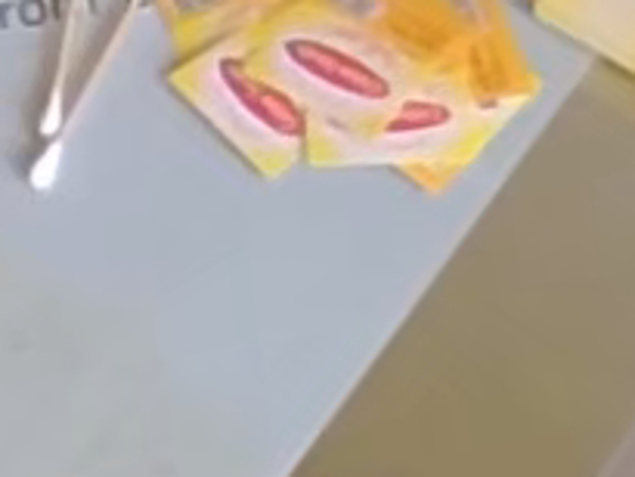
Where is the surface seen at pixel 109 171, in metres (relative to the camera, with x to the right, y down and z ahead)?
(-0.049, -0.016, 0.452)

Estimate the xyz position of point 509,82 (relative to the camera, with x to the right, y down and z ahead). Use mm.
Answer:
(47, -38, 461)

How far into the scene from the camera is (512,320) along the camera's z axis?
1.385ft

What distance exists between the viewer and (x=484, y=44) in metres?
0.466

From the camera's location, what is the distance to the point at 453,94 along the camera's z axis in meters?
0.458

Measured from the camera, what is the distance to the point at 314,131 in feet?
1.487

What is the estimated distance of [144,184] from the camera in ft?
1.479

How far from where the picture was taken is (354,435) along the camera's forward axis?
41.1cm

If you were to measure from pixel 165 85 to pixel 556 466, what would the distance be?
0.452 ft

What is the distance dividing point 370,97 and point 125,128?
0.195ft

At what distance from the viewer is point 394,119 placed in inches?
17.88

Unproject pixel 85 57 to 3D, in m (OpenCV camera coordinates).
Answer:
(-0.057, -0.045, 0.470)

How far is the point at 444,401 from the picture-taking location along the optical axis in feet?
1.356

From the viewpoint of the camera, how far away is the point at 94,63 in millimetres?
468
